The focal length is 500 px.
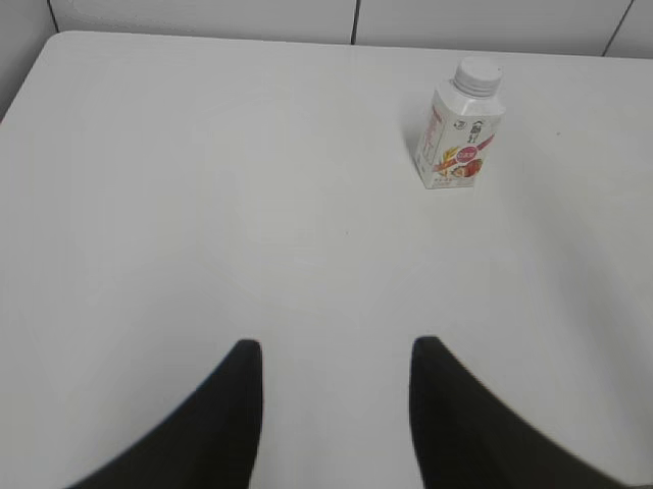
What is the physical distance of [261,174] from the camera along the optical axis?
0.50 m

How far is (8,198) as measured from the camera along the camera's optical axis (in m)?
0.46

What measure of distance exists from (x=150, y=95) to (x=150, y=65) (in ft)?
0.21

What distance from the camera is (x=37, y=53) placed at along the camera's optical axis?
0.64 metres

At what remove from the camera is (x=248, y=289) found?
41.0 cm

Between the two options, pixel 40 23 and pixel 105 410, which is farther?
pixel 40 23

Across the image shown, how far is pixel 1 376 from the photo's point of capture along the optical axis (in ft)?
1.15

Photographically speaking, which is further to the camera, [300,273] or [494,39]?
[494,39]

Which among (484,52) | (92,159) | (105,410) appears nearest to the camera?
(105,410)

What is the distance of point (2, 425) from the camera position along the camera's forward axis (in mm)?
328

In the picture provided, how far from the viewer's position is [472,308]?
41.2 centimetres

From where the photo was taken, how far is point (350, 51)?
67.8 centimetres

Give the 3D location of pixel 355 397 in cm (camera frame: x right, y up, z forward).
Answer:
(2.0, -12.0, 35.4)

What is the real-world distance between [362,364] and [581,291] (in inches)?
8.04

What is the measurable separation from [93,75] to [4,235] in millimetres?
249

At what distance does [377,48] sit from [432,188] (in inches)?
10.97

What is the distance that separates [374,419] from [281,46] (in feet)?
1.67

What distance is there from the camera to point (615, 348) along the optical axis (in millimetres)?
396

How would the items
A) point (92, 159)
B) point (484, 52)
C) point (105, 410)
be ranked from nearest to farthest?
point (105, 410) → point (92, 159) → point (484, 52)

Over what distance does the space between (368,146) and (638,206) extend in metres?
0.28

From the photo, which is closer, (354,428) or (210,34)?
(354,428)

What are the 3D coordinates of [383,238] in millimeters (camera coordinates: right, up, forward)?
(52, -10, 457)

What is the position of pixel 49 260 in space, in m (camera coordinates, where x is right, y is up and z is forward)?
(-0.228, -0.027, 0.417)
